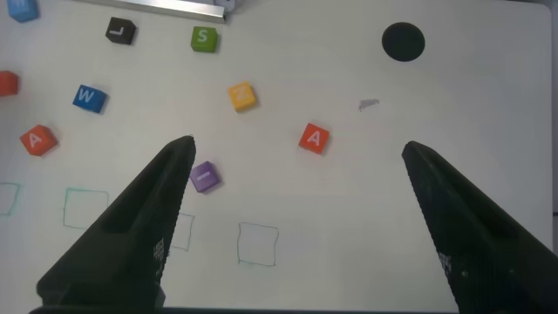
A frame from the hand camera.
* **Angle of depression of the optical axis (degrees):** 81 degrees
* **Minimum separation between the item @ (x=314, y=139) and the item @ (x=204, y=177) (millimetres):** 110 millimeters
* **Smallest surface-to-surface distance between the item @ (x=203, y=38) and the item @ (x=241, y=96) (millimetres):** 61 millimeters
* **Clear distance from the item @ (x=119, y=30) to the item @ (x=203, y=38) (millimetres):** 86 millimeters
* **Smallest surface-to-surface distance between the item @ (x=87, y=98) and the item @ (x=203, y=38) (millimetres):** 133 millimeters
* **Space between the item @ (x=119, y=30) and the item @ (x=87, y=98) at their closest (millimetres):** 72 millimeters
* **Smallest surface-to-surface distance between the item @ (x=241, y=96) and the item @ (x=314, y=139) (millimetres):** 73 millimeters
